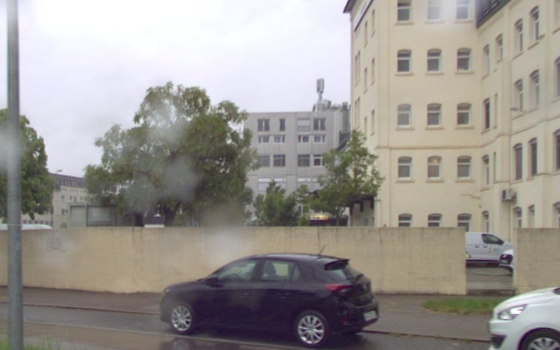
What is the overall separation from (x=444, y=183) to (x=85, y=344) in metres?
34.0

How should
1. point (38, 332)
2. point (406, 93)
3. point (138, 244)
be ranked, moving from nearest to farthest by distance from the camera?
1. point (138, 244)
2. point (38, 332)
3. point (406, 93)

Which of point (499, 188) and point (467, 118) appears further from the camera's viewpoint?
point (467, 118)

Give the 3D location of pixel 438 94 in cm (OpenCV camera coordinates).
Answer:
(1079, -529, 4822)

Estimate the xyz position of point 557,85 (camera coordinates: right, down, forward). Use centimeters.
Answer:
(1449, -452, 3799)

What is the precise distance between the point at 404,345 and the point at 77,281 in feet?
38.0

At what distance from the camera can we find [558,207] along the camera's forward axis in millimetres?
37345

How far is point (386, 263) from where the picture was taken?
60.9 ft

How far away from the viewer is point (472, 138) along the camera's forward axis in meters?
48.1

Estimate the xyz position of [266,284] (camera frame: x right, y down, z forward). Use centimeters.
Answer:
(-23, 174, 1062)

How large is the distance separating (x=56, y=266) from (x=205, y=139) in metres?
6.06

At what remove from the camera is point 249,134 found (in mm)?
20308

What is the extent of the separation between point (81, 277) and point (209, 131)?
229 inches

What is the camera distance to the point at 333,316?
1004 centimetres

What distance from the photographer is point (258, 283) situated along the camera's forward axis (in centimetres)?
1065

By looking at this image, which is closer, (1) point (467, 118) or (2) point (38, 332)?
(2) point (38, 332)

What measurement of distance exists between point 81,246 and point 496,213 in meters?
33.0

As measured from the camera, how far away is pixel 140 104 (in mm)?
22724

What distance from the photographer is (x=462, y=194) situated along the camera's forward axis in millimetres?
47627

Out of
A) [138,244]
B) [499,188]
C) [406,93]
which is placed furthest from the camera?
[406,93]

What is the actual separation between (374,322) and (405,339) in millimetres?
727

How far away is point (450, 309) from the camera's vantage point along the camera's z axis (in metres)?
14.4

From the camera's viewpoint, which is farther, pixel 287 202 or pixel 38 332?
pixel 287 202
